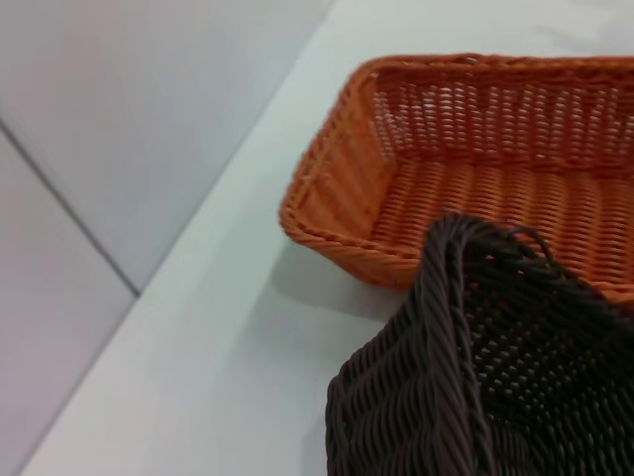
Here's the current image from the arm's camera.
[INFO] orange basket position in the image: column 475, row 169
